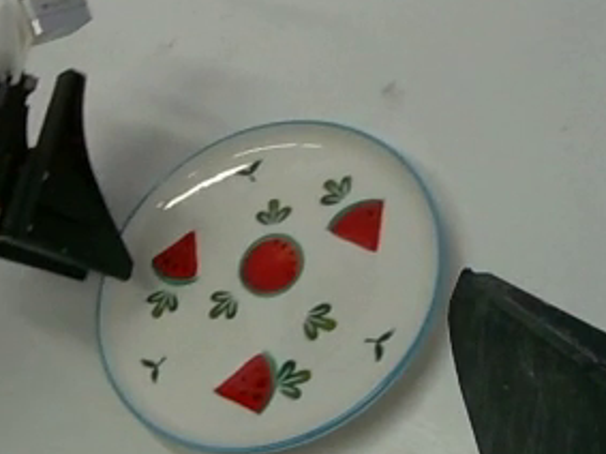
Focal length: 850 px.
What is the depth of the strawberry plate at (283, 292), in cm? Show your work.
Physical size ≈ 20.6 cm
Edge pixels: (140, 419), (401, 158)
Size in the image = √((401 - 140)² + (419 - 158)²) = 369 px
Depth = focal length · physical size / size in the image = 850 · 20.6 / 369 = 47.5 cm
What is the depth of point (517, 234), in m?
0.429
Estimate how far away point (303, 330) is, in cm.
44.6
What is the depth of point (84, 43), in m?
0.690
